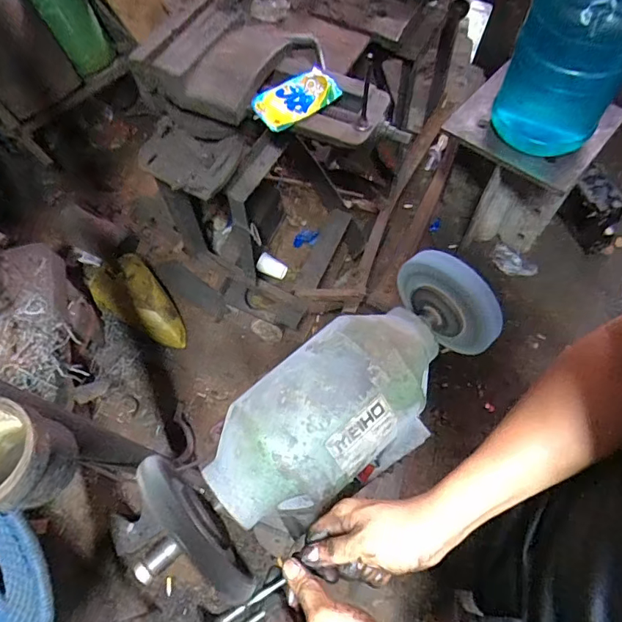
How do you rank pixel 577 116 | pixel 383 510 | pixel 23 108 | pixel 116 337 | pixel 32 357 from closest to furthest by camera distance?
pixel 383 510
pixel 577 116
pixel 32 357
pixel 116 337
pixel 23 108

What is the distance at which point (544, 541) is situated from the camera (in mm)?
407

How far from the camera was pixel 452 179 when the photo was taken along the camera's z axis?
5.538 feet

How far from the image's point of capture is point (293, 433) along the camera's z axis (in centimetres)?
39.2

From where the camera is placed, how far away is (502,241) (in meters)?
1.665

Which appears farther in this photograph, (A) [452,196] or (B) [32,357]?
(A) [452,196]

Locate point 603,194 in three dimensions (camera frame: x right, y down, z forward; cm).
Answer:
(91.1, -36.2, 142.7)

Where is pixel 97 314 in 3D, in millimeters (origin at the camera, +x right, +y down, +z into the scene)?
(-748, 12, 1608)

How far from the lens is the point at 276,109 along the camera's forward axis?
0.925 meters

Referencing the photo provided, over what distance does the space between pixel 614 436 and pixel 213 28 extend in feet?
3.369

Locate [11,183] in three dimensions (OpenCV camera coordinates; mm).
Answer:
(-1344, -574, 2055)

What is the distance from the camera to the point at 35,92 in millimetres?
1779

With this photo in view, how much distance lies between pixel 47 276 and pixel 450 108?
5.849ft

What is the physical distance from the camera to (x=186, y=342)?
5.274 feet

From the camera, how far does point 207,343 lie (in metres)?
1.630

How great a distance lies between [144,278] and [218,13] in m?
0.932

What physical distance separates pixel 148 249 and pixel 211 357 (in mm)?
610

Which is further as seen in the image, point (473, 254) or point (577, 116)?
point (473, 254)

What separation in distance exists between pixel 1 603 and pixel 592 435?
41.13 inches

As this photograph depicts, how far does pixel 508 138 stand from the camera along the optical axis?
47.83 inches

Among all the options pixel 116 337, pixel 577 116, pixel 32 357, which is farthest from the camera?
pixel 116 337

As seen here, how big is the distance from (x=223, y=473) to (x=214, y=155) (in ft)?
2.701

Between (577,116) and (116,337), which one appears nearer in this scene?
(577,116)
